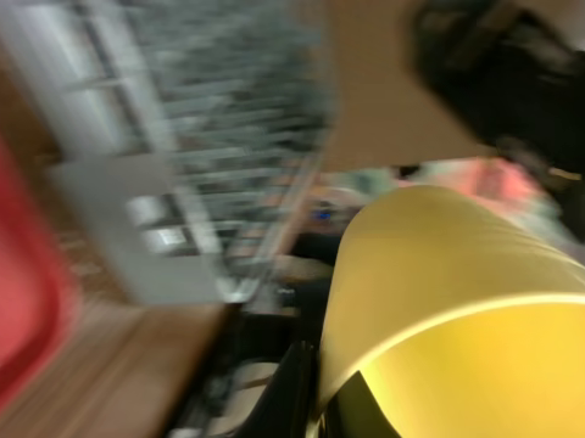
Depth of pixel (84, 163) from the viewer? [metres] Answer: 0.302 metres
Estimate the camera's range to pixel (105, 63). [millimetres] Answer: 258 millimetres
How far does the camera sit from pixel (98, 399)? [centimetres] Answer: 34.4 centimetres
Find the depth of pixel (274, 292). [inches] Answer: 23.3 inches
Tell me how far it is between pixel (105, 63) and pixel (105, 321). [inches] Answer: 8.6 inches
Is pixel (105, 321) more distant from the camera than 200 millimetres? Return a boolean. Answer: true
